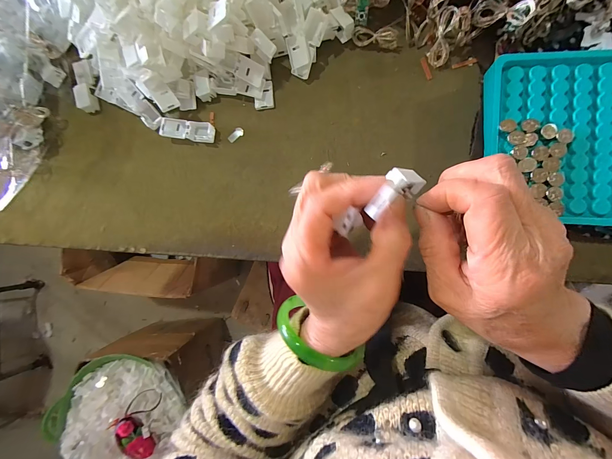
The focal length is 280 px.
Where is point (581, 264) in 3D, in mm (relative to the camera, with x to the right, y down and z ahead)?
(234, 30, 235)

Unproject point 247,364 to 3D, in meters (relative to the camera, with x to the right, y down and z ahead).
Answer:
(-0.050, 0.114, 0.234)

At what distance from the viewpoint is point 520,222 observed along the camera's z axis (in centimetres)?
13.2

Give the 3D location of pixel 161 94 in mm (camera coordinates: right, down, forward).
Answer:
(-140, -131, 269)

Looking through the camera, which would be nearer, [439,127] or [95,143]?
[439,127]

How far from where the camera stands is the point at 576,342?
164 mm

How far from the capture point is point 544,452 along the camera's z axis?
15.8 cm

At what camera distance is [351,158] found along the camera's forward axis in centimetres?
26.8

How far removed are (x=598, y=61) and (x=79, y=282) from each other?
3.472ft

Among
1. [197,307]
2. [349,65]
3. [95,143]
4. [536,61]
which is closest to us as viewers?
[536,61]

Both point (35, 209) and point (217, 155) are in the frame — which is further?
point (35, 209)

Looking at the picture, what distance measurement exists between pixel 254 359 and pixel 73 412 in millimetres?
852

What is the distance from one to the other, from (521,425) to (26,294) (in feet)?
5.154

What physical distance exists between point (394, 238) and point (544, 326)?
95 millimetres

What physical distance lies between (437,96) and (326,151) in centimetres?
11.4

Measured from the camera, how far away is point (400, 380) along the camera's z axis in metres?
0.256

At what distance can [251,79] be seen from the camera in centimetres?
27.3

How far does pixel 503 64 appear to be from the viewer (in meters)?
0.217

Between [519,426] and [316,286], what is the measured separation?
0.495ft

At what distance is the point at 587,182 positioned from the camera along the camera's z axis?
212 mm

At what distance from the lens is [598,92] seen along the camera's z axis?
0.211 metres

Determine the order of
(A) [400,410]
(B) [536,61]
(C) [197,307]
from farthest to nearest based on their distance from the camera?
(C) [197,307], (B) [536,61], (A) [400,410]
